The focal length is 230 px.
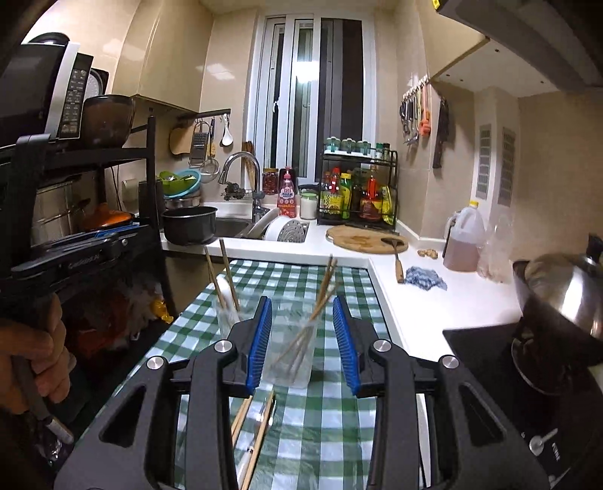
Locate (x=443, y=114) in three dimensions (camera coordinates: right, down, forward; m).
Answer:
(0.533, -0.500, 0.644)

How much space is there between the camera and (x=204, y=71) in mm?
1075

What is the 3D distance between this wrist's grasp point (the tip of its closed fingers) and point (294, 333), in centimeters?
18.9

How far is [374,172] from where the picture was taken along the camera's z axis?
1.131m

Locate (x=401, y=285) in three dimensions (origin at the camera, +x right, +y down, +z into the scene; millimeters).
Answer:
(271, 106, 581)

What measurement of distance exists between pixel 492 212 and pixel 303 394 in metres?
0.832

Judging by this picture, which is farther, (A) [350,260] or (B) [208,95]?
(B) [208,95]

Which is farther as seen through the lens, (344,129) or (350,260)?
(344,129)

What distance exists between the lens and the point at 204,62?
103.1cm

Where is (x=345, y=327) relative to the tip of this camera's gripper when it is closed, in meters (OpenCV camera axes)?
(0.018, -0.002, -0.036)

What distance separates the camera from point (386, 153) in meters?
1.082

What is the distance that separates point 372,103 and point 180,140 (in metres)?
1.206

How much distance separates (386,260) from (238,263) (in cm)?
51.2

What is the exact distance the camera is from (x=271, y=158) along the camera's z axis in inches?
53.71

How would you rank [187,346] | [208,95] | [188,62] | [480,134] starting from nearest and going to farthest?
[187,346] < [480,134] < [188,62] < [208,95]

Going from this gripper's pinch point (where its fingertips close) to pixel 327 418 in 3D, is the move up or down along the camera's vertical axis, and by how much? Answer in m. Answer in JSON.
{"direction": "down", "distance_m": 0.222}

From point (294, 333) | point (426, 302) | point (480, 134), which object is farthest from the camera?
point (480, 134)

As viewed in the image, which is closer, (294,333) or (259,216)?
(294,333)

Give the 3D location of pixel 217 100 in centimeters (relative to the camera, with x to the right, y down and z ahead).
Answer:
(-51.6, -89.7, 114.6)

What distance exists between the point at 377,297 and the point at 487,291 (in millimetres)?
370

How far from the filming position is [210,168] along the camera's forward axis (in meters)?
1.287

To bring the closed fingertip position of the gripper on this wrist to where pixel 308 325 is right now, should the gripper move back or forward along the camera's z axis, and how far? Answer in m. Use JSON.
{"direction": "forward", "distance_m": 0.161}

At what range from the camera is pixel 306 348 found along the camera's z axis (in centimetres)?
31.1

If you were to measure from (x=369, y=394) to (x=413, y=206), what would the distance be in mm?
990

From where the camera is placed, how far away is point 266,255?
2.625ft

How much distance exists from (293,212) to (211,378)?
4.045 feet

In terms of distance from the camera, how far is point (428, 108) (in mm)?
675
